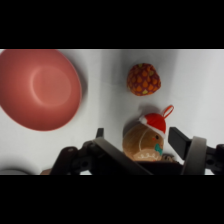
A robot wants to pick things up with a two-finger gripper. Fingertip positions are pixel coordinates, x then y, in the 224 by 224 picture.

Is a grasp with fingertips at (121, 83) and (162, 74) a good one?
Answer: Yes

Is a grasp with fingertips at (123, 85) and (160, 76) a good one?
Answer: Yes

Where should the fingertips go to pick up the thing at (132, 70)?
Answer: [[140, 99], [142, 58]]

